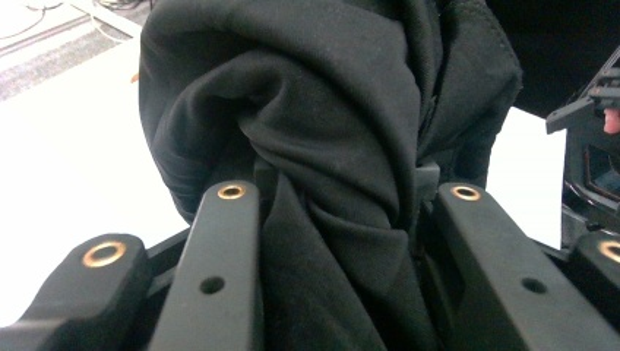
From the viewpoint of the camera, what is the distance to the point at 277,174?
0.265 ft

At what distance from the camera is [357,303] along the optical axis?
0.070m

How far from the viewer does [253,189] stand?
0.079 m

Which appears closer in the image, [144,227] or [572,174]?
[144,227]

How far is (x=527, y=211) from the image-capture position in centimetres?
34.6

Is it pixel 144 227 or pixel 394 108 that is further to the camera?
pixel 144 227

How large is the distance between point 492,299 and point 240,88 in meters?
0.070

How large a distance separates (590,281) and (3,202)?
379 mm

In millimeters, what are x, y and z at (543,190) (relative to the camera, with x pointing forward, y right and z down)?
(367, 271, 18)

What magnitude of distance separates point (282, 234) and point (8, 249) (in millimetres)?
294

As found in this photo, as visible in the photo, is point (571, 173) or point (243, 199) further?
point (571, 173)

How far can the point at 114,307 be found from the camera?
5.2cm

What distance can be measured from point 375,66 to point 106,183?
0.992 feet

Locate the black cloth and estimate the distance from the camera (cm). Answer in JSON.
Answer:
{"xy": [329, 146], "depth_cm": 7.8}

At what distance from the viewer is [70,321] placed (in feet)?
0.156

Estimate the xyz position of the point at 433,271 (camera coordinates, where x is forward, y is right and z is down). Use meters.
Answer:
(0.078, 0.030, 0.024)

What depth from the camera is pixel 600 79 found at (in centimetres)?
29.9

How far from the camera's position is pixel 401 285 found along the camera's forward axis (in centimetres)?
7.4
